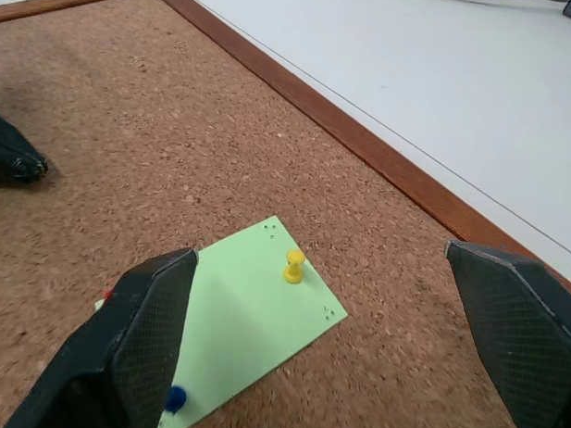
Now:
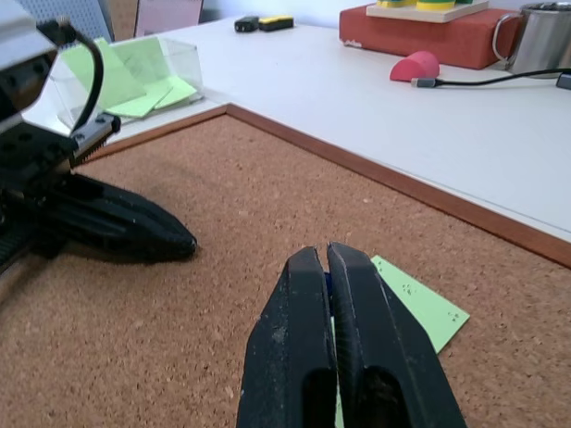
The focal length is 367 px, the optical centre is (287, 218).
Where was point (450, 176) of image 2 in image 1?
[394, 113]
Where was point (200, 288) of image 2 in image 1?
[45, 229]
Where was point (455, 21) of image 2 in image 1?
out of view
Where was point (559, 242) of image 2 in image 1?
[478, 218]
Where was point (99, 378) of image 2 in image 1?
out of view
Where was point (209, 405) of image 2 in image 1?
[12, 382]
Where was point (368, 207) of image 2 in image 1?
[280, 145]
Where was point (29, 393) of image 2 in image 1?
out of view
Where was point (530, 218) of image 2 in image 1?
[464, 179]
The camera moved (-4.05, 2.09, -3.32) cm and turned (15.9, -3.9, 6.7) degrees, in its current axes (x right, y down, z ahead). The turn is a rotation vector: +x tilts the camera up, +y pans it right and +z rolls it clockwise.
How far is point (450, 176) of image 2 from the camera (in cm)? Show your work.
Match in image 1: (394, 113)
Lens distortion: small
With the camera's turn undone = (394, 113) rotated by (-15.9, 3.9, -6.7) degrees = (409, 204)
Disparity in x = 409 - 450 = -41 px
Pixels from centre = 409 - 287 = 122 px
Depth = (focal length * move right - pixels from centre * move ahead) / disparity = (367 * (-4.05) - 122 * (-3.32)) / (-41) = (-1486.35 - (-405.04)) / (-41) = -1081.31 / (-41) = 26.4 cm
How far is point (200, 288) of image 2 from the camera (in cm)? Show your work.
Match in image 1: (45, 229)
Lens distortion: small
With the camera's turn undone = (45, 229) rotated by (-15.9, 3.9, -6.7) degrees = (76, 360)
Disparity in x = 76 - 200 = -124 px
Pixels from centre = 76 - 287 = -211 px
Depth = (focal length * move right - pixels from centre * move ahead) / disparity = (367 * (-4.05) - (-211) * (-3.32)) / (-124) = (-1486.35 - 700.52) / (-124) = -2186.87 / (-124) = 17.6 cm
